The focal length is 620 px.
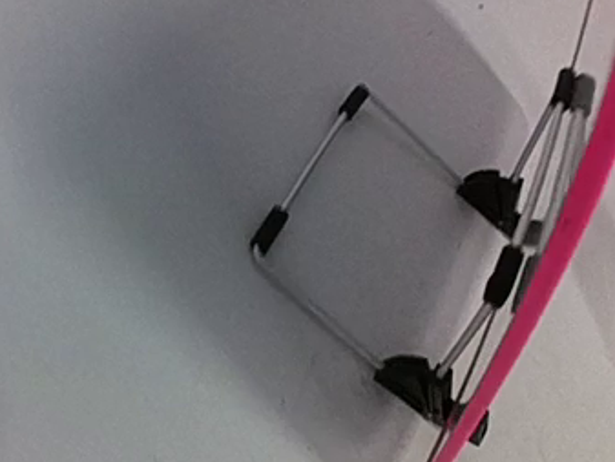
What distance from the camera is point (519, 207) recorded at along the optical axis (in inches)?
17.16

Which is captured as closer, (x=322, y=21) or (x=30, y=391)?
(x=30, y=391)

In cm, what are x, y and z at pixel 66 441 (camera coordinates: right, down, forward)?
(-10.5, 9.5, 25.3)

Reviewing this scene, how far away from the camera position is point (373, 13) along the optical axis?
467 mm

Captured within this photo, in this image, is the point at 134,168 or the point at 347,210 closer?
the point at 134,168

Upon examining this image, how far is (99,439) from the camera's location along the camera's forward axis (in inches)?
10.23

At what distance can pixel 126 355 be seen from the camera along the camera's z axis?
0.28 meters

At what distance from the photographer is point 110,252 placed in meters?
0.30

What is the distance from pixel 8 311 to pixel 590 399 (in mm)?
400

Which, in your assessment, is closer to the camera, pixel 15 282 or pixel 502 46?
pixel 15 282

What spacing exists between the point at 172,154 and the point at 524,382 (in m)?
0.27

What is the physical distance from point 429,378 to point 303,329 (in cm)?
7.3

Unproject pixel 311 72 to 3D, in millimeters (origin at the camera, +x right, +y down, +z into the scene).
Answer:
(4, -106, 409)

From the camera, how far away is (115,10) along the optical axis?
13.89 inches

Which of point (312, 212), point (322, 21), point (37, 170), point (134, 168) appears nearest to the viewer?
point (37, 170)

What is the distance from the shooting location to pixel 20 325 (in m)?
0.26

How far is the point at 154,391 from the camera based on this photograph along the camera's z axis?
281 millimetres

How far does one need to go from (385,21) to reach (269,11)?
0.349ft

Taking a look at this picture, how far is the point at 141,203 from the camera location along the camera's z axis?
314 millimetres

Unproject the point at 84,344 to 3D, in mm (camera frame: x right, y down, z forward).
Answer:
(-103, 53, 273)

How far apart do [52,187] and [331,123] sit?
0.18m

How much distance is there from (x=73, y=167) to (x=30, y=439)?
0.14 metres

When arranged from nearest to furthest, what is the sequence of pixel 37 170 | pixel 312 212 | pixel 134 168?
pixel 37 170 < pixel 134 168 < pixel 312 212
